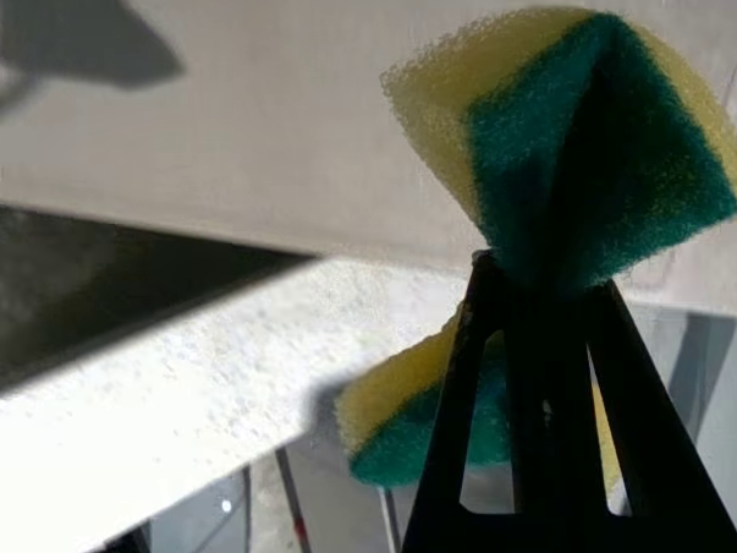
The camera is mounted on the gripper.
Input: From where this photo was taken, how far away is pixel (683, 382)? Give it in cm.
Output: 69.0 cm.
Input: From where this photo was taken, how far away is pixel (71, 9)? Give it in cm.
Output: 29.4 cm.
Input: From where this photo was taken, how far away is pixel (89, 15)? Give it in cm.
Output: 29.5 cm.
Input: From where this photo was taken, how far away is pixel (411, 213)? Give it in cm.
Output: 34.4 cm.
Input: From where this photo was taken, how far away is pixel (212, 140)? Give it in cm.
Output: 31.6 cm.
